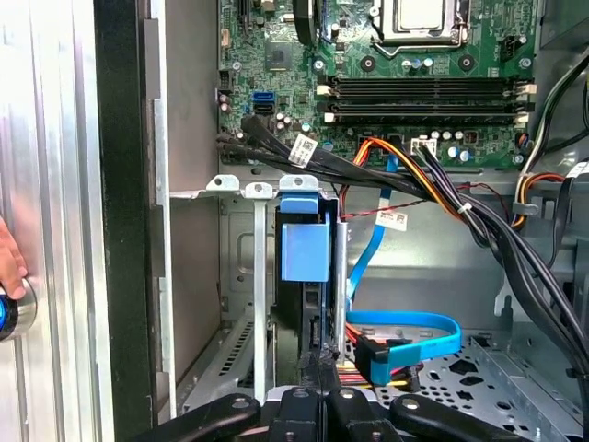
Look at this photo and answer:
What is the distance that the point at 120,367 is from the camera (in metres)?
0.160

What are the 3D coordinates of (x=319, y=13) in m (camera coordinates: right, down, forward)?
(0.018, -0.147, 0.250)

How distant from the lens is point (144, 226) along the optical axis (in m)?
0.152

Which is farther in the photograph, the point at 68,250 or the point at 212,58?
the point at 68,250

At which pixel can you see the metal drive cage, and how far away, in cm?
(241,277), 32.7 cm

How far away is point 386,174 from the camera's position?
0.809 feet

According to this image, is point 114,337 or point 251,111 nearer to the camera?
point 114,337

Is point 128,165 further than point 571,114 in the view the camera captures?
No

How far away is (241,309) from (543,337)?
0.782 feet

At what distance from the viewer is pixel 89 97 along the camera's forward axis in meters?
0.326

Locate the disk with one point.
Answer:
[304, 247]

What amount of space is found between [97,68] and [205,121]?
0.129 m

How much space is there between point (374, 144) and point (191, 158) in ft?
0.424

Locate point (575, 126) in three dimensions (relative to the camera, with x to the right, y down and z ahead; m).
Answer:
(0.222, -0.078, 0.284)

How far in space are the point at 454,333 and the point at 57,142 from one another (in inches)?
14.13

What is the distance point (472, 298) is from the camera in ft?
1.037

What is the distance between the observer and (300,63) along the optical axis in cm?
28.9

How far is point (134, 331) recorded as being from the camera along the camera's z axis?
157 mm

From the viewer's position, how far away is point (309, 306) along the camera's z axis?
172 millimetres
